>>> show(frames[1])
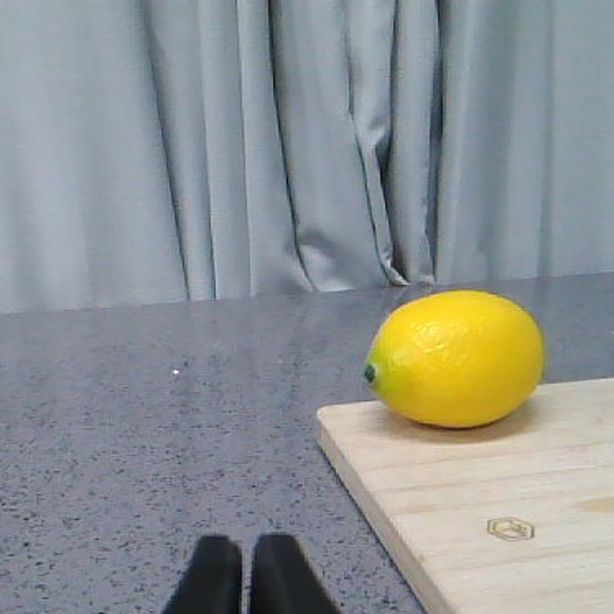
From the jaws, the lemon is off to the right as seen in the photo.
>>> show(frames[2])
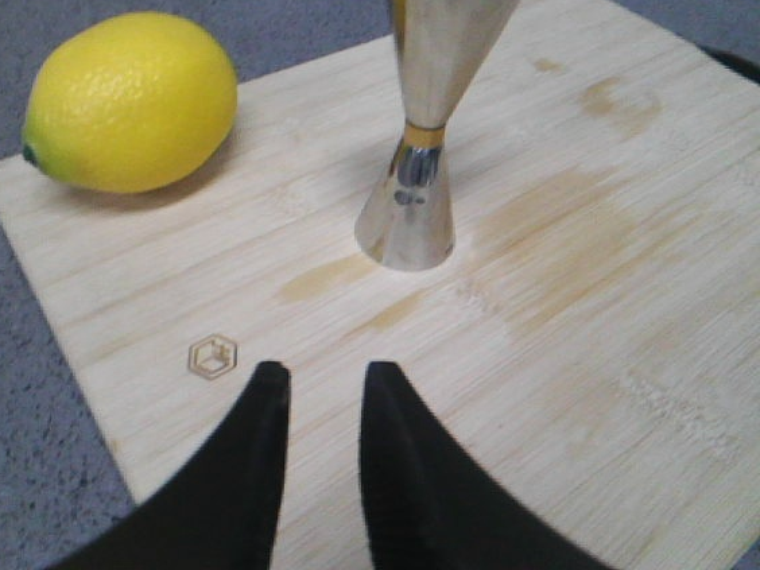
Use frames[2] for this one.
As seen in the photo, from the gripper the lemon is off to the left.
